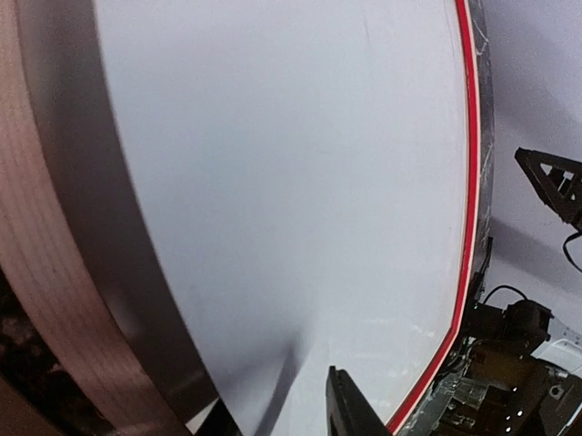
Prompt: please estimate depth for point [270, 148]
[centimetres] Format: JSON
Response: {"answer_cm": 9.6}

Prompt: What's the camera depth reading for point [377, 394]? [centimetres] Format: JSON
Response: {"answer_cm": 21.2}

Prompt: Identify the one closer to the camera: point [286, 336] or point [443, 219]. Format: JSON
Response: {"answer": "point [286, 336]"}

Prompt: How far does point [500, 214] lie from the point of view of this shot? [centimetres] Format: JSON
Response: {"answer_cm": 53.2}

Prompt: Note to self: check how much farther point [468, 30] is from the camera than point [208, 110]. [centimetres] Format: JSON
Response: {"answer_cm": 13.3}

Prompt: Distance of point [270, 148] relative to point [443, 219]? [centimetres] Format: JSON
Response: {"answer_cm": 20.0}

